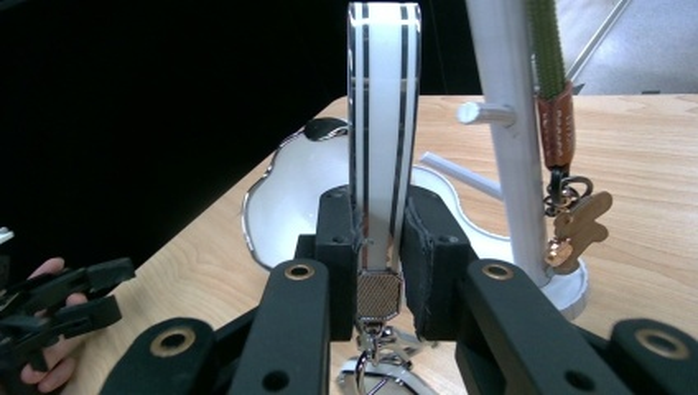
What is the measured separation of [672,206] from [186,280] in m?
0.430

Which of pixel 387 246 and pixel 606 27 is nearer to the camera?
pixel 387 246

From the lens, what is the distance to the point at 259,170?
525mm

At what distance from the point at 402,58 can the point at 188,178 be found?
0.923 metres

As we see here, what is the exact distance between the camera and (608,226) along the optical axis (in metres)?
0.243

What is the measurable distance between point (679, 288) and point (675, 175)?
9.7cm

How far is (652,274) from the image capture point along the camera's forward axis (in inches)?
8.24

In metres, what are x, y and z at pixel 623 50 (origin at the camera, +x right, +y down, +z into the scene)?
(1.141, -0.610, 1.474)

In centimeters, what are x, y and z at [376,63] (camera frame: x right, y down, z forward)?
(0.6, -2.8, 7.5)

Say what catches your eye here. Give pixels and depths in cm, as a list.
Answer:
- bear charm (570, 218): 17.9 cm

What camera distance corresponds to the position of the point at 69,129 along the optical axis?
691 mm

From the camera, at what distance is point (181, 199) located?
894 mm

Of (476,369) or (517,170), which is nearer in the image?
(476,369)

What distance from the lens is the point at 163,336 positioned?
0.186 feet

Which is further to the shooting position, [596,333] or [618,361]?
[596,333]

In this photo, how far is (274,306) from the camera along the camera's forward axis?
6.1cm

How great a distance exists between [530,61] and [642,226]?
17.0cm

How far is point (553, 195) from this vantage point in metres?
0.168
